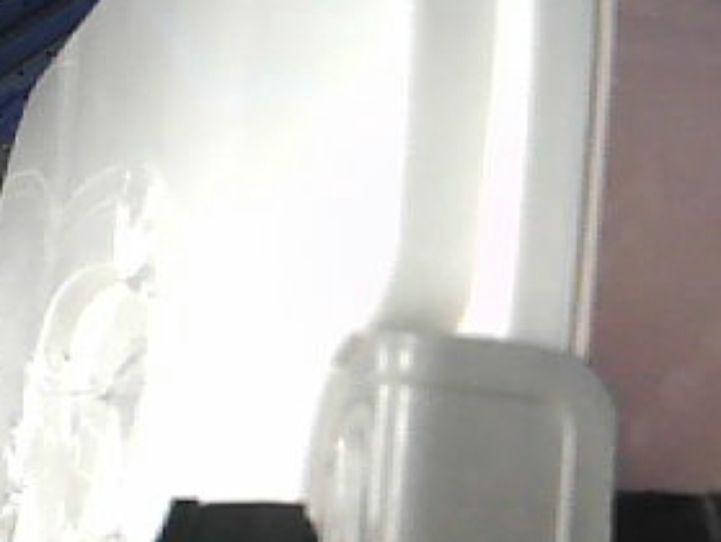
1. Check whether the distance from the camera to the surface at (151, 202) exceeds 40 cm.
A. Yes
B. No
B. No
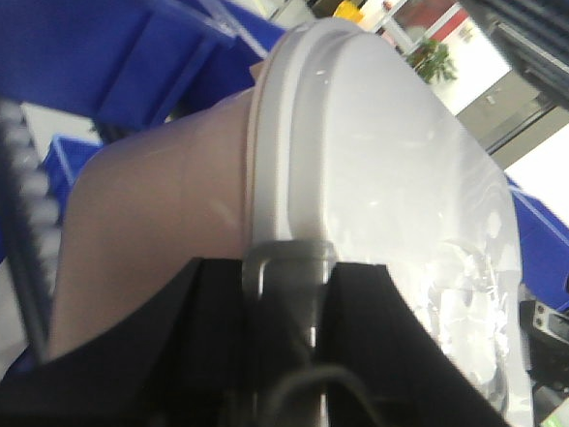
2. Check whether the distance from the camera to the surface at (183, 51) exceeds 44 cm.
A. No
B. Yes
B. Yes
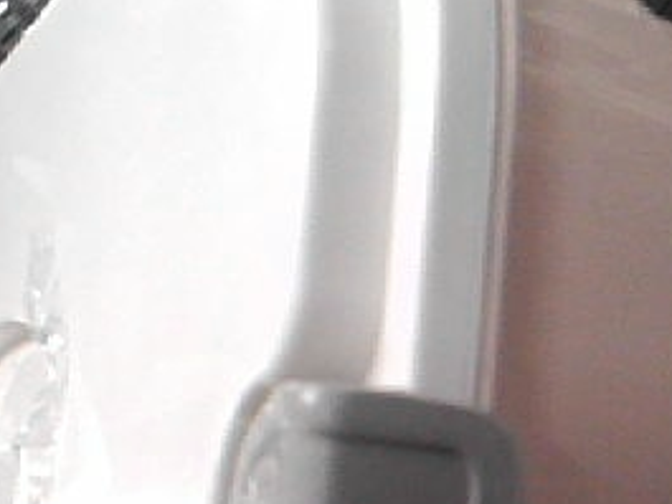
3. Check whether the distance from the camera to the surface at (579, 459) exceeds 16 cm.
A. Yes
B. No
B. No
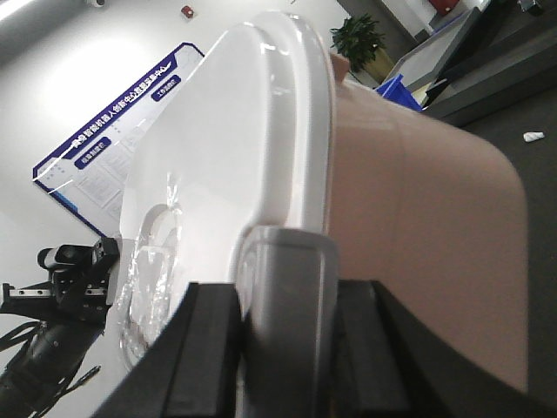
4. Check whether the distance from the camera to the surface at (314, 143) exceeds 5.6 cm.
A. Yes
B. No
A. Yes
